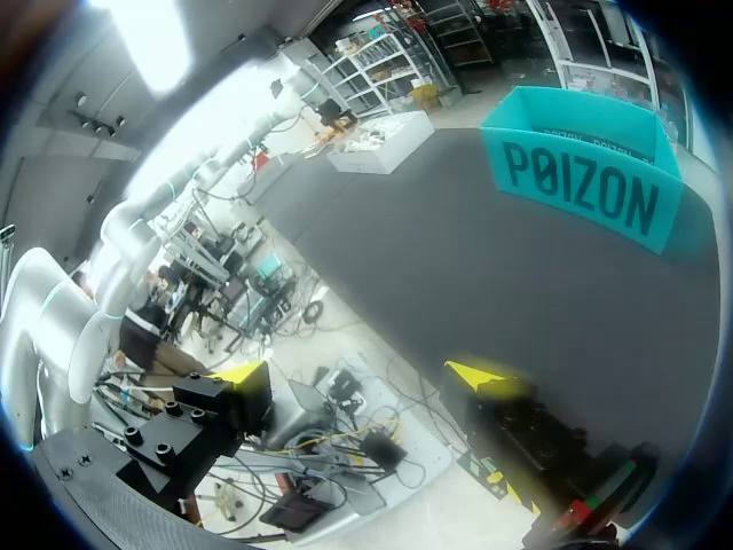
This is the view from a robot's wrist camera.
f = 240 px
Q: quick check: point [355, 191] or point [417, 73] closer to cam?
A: point [355, 191]
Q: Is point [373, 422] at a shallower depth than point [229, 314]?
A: Yes.
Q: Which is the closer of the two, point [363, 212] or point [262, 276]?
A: point [363, 212]
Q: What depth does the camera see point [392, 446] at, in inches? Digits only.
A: 32.9
